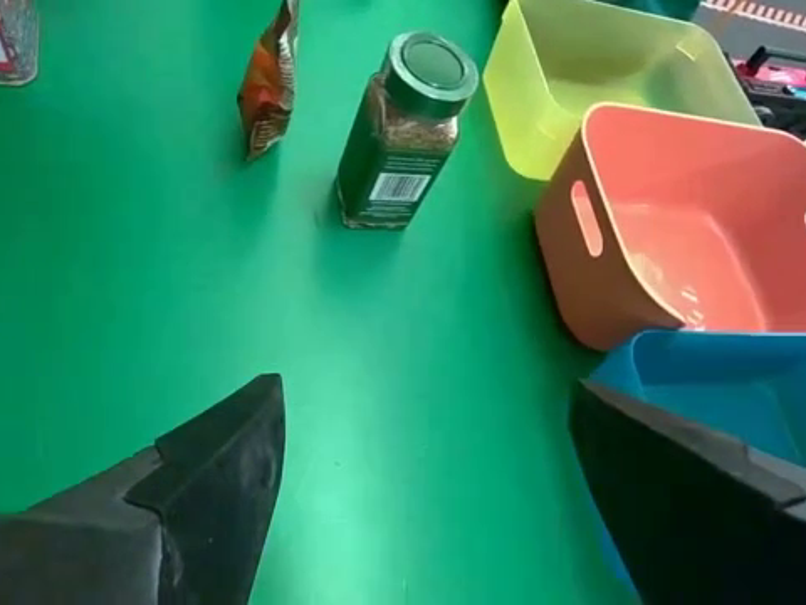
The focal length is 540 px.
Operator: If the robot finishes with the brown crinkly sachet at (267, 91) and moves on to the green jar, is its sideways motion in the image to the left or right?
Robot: Right.
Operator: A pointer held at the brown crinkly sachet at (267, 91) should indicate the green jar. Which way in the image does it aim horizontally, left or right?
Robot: Right.
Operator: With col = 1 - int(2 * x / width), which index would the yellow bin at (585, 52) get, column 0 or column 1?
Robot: Column 0.
